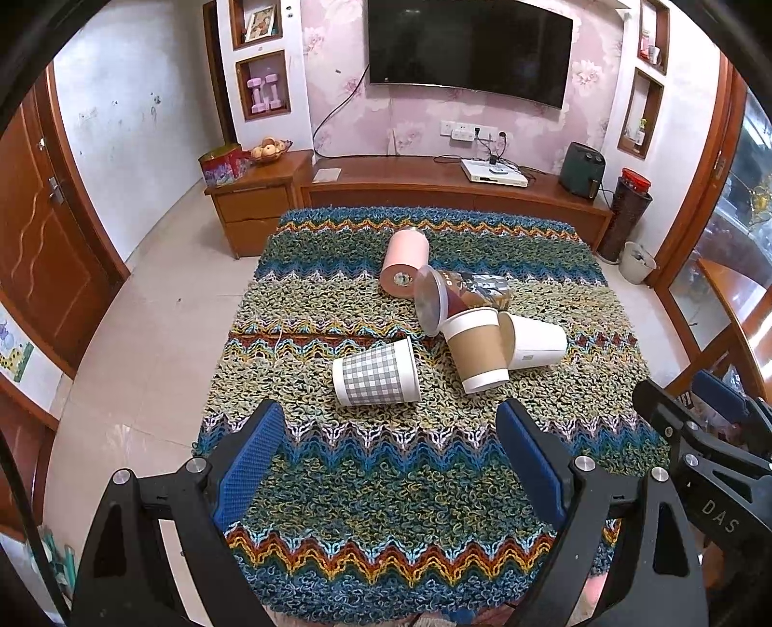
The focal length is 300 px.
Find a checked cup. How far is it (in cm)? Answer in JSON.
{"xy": [377, 374], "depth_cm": 28.4}
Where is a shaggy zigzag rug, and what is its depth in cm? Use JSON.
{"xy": [386, 482], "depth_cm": 27.4}
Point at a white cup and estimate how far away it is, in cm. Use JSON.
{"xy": [536, 340], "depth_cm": 31.0}
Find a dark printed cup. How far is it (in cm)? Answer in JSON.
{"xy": [462, 292], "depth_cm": 34.0}
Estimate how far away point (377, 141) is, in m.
1.46
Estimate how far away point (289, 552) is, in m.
0.22
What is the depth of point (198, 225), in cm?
178.7
